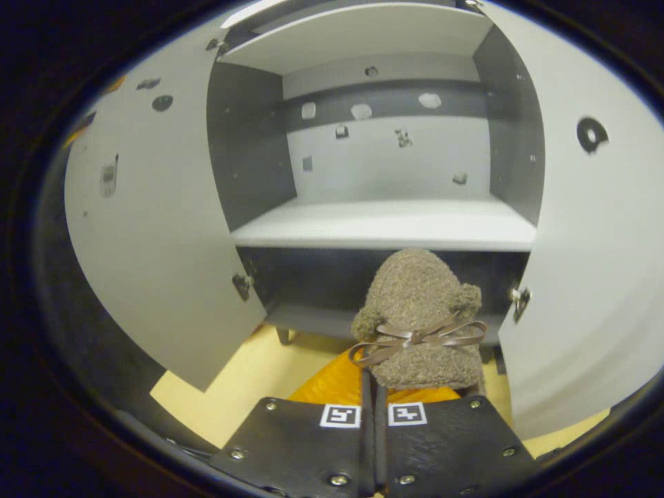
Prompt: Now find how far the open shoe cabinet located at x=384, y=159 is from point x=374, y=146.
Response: 4.1 centimeters

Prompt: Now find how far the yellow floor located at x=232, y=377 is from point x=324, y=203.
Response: 49.7 centimeters

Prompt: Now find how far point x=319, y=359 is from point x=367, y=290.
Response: 20.0 centimeters

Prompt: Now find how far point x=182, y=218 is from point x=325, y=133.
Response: 38.8 centimeters

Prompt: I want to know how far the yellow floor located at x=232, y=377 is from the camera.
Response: 39.0 centimeters

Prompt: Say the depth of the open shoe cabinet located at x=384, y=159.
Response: 46.0 centimeters

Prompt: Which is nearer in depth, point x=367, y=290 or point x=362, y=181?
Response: Point x=367, y=290

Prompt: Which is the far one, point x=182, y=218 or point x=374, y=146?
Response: Point x=374, y=146

